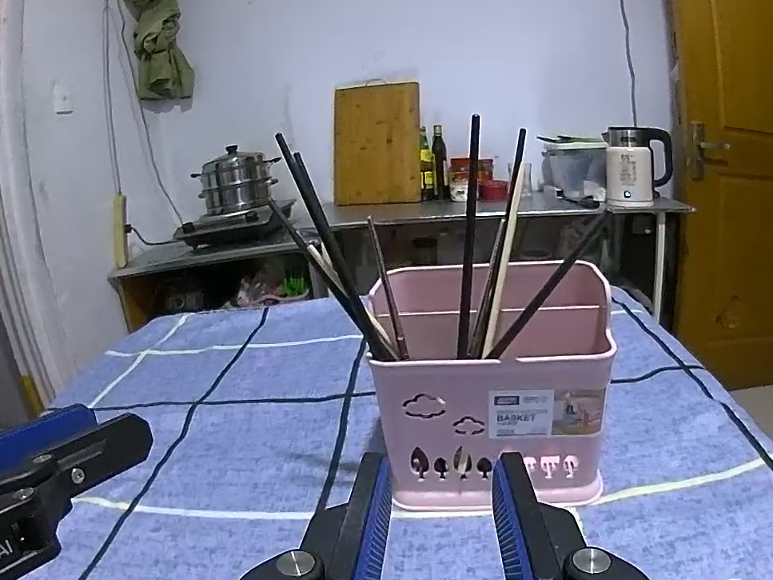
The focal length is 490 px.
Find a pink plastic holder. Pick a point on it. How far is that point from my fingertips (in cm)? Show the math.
Where the fingertips would meet: at (440, 483), depth: about 12.9 cm
Pink plastic holder: at (448, 414), depth: about 29.1 cm
Forward = object depth - fingertip depth = 29.1 - 12.9 = 16.2 cm
Right of the fingertips: about 0.6 cm
Down from the fingertips: about 0.3 cm
Total distance = sqrt(forward^2 + right^2 + down^2) = sqrt(16.2^2 + 0.6^2 + 0.3^2) = 16.2 cm
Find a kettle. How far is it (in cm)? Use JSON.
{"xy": [630, 146], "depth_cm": 124.1}
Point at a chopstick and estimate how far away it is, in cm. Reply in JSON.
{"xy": [519, 323], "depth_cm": 27.8}
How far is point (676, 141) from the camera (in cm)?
136.4
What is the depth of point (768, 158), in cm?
131.0
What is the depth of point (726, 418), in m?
0.357
